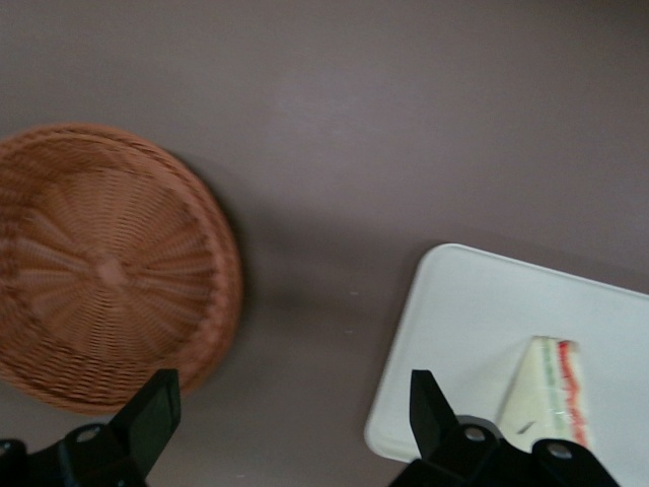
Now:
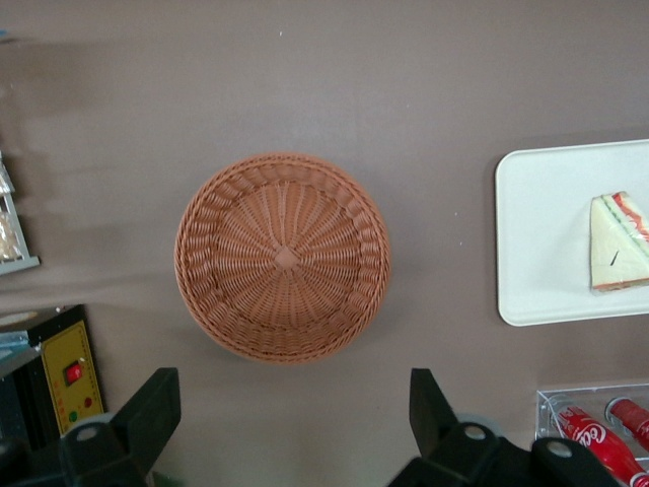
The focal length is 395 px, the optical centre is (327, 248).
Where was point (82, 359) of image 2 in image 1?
out of view
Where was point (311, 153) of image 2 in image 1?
[189, 148]
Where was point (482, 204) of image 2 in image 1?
[391, 293]
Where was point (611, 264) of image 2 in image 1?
[520, 432]
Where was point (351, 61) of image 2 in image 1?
[280, 43]
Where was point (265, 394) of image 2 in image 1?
[46, 424]
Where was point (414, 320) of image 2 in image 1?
[259, 402]
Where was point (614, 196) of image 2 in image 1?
[560, 343]
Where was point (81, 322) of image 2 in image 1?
out of view
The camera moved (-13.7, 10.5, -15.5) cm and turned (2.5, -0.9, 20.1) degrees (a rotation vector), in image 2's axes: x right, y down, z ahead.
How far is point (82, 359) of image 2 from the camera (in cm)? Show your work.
Same point in image 1: out of view, so can't triangulate
Estimated depth ≈ 56.7 cm
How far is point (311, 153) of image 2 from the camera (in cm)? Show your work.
Same point in image 1: (189, 148)
Lens distortion: small
Without the rotation = (189, 148) rotated by (-2.5, 0.9, -20.1) degrees = (174, 218)
Shift in x = 174 - 311 = -137 px
Pixels from centre = 174 - 327 = -153 px
Depth = (focal length · move right - pixels from centre · move ahead) / shift = (395 · (-13.7) - (-153) · (-15.5)) / (-137) = (-5411.5 - 2371.5) / (-137) = -7783 / (-137) = 56.8 cm
